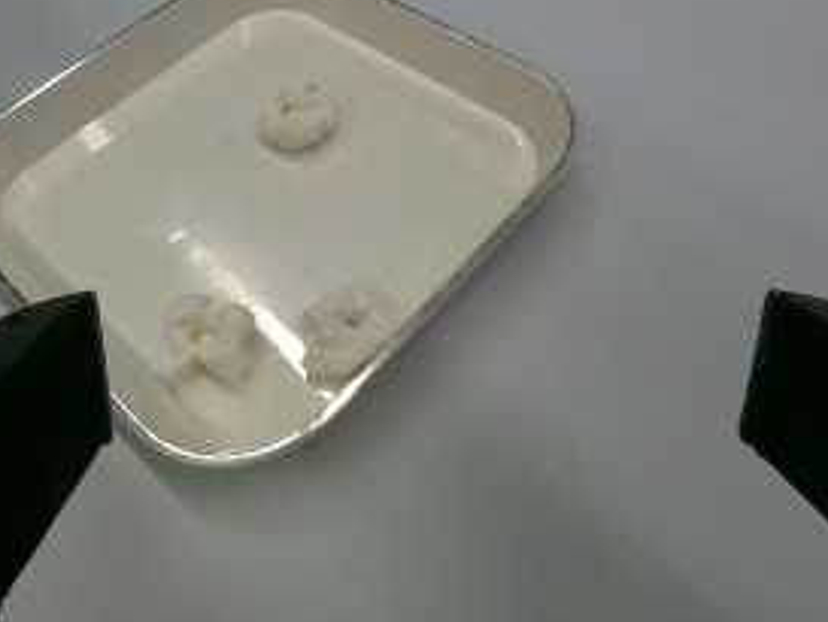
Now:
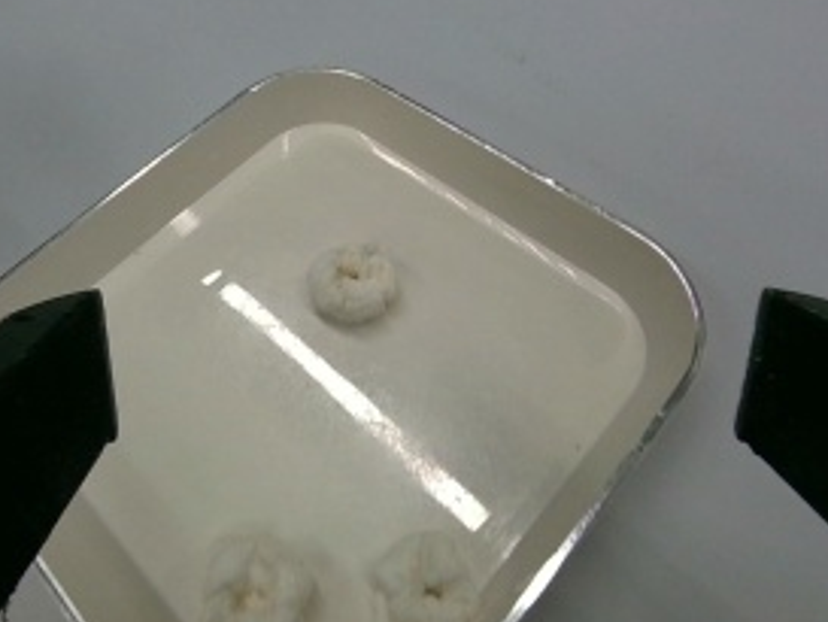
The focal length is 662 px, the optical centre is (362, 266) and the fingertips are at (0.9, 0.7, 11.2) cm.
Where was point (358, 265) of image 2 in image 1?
[301, 101]
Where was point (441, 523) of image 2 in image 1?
[362, 278]
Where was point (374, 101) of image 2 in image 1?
out of view
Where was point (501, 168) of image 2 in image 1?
[421, 28]
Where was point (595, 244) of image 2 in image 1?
[496, 84]
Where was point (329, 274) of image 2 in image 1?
[275, 108]
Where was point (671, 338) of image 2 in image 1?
[551, 142]
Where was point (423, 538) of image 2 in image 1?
[346, 289]
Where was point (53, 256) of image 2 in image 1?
[31, 109]
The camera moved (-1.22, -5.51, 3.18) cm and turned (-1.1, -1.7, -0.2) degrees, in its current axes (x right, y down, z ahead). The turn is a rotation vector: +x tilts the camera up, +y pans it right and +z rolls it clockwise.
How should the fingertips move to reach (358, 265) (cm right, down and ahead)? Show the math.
Match in image 1: (301, 101)
Lens distortion: small
Corrected for the turn = (301, 101) rotated by (1.1, 1.7, 0.2) degrees = (321, 88)
Disparity in y = 88 − 265 = -177 px
Pixels from centre = 88 − 266 = -178 px
Depth = (focal length × move down − pixels from centre × move ahead) ÷ disparity = (662 × (-5.51) − (-178) × 3.18) ÷ (-177) = (-3647.62 − (-566.04)) ÷ (-177) = -3081.58 ÷ (-177) = 17.4 cm
Right of the camera = (x − centre x) × depth ÷ focal length = (358 − 362) × 17.4 ÷ 662 = -0.1 cm
Down from the camera = (y − centre y) × depth ÷ focal length = (265 − 266) × 17.4 ÷ 662 = 0.0 cm
Offset = (right, down, depth) − fingertips = (-0.1, 0.0, 17.4) − (0.9, 0.7, 11.2) = (-1.0, -0.7, 6.2) cm
Is that point where the fingertips would close? no
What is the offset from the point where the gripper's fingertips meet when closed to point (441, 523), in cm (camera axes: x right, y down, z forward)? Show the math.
Match in image 1: (362, 278)
Lens distortion: small
Corrected for the turn = (362, 278) rotated by (1.1, 1.7, 0.2) degrees = (382, 265)
Disparity in y = 265 − 523 = -258 px
Pixels from centre = 265 − 266 = -1 px
Depth = (focal length × move down − pixels from centre × move ahead) ÷ disparity = (662 × (-5.51) − (-1) × 3.18) ÷ (-258) = (-3647.62 − (-3.18)) ÷ (-258) = -3644.44 ÷ (-258) = 14.1 cm
Right of the camera = (x − centre x) × depth ÷ focal length = (441 − 362) × 14.1 ÷ 662 = 1.7 cm
Down from the camera = (y − centre y) × depth ÷ focal length = (523 − 266) × 14.1 ÷ 662 = 5.5 cm
Offset = (right, down, depth) − fingertips = (1.7, 5.5, 14.1) − (0.9, 0.7, 11.2) = (0.8, 4.8, 2.9) cm
Is that point where the fingertips would close? no
